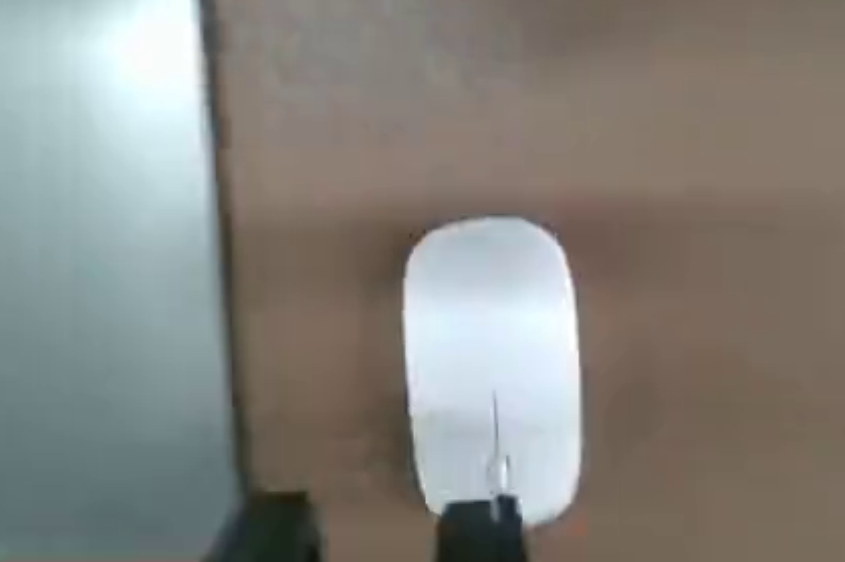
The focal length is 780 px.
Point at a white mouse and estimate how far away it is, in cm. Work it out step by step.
Location: (491, 309)
Opposite edges: (484, 218), (500, 491)
Span in the image = sqrt((500 - 484)^2 + (491 - 218)^2) = 273 px
Physical span: about 9.4 cm
Distance from the camera = focal length * physical span / span in the image = 780 * 9.4 / 273 = 26.9 cm
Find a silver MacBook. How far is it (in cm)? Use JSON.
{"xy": [7, 389], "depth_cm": 27.3}
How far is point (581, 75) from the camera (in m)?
0.257
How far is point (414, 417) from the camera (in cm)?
26.4
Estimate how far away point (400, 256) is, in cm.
26.9
